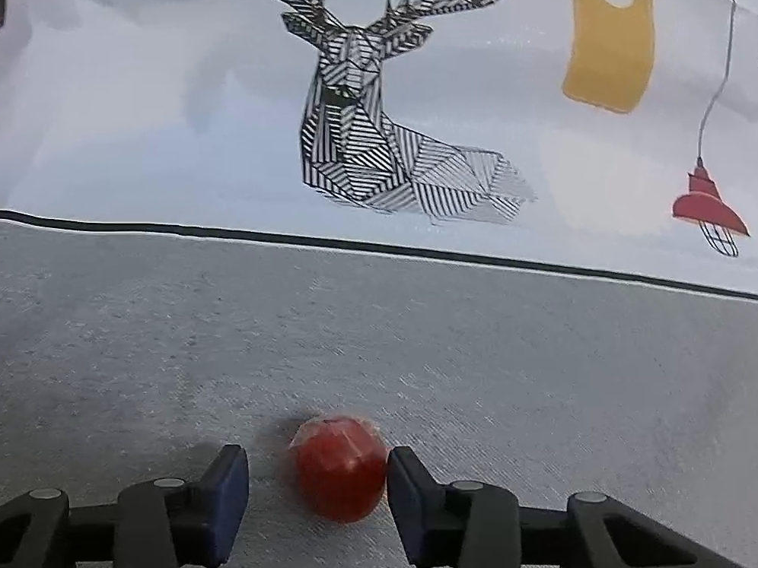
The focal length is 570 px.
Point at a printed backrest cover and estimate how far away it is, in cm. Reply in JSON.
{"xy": [376, 65], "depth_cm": 28.1}
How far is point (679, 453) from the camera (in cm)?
20.3
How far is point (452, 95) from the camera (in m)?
0.290
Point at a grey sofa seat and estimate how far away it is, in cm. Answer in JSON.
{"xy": [566, 385], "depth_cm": 21.6}
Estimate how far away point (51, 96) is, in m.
0.253
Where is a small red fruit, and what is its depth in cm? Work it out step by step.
Location: (339, 470)
Opposite edges: (334, 415), (347, 523)
Size in pixels = √((347 - 334)² + (523 - 415)²) = 109 px
Actual size ≈ 3.0 cm
Depth = focal length × actual size / size in pixels = 570 × 3.0 / 109 = 15.7 cm
